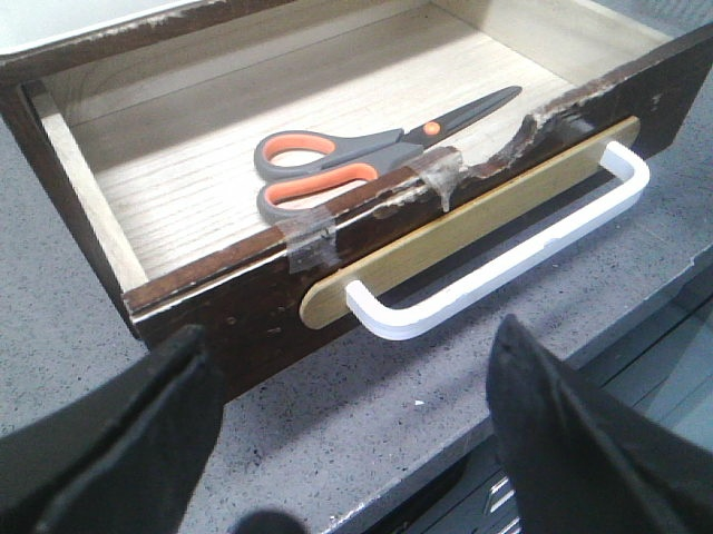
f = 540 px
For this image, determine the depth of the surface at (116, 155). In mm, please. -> about 353 mm
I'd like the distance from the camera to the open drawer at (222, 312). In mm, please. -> about 193 mm
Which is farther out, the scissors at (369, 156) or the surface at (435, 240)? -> the scissors at (369, 156)
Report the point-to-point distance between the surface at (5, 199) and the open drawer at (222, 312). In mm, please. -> about 429 mm
